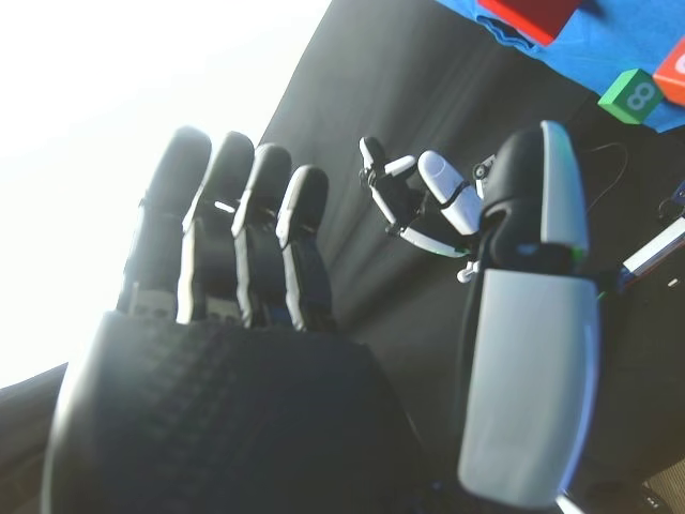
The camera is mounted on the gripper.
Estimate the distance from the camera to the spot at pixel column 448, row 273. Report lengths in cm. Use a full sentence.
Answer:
The image puts the spot at pixel column 448, row 273 at a depth of 74.6 centimeters.
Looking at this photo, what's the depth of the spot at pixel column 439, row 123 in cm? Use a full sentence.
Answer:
The range from the camera to the spot at pixel column 439, row 123 is 72.3 centimeters.
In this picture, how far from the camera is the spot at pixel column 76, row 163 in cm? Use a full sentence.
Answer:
The spot at pixel column 76, row 163 lies at roughly 43.0 centimeters from the camera.
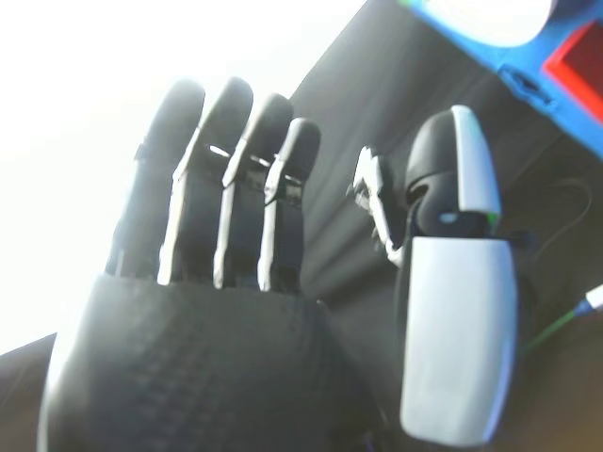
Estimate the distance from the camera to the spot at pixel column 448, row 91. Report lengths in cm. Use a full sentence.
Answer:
The image puts the spot at pixel column 448, row 91 at a depth of 65.1 centimeters.
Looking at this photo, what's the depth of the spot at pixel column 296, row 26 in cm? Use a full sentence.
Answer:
The range from the camera to the spot at pixel column 296, row 26 is 42.2 centimeters.
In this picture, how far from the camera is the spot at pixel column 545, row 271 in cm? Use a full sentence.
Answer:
The spot at pixel column 545, row 271 lies at roughly 60.3 centimeters from the camera.
